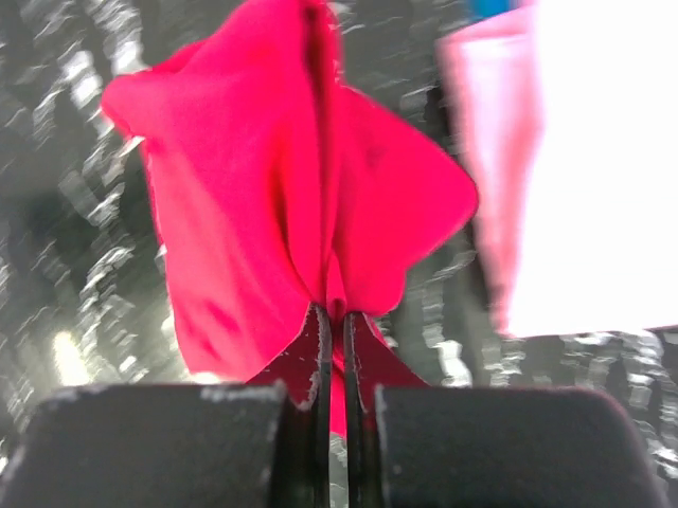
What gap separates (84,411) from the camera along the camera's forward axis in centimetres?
3.3

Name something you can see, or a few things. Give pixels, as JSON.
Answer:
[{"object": "shirt", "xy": [275, 201]}]

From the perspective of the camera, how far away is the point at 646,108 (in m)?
0.22

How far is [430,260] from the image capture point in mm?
297

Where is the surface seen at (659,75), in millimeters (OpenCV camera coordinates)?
(162, -94, 211)

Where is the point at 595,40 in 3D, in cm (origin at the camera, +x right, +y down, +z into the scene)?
(12.6, -10.8, 20.4)

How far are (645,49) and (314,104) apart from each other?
0.569 feet

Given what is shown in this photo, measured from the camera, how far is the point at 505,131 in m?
0.23

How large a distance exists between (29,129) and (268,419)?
33.4cm

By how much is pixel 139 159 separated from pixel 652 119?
1.016 ft

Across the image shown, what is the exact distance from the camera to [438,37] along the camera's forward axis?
275mm

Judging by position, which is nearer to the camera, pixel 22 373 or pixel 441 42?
pixel 441 42

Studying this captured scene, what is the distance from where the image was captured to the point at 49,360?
30.1 cm

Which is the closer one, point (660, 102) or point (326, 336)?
point (326, 336)

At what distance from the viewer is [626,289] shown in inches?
9.76

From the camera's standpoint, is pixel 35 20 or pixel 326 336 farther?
pixel 35 20

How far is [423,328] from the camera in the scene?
1.000 feet

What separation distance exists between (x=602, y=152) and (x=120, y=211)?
0.30 metres
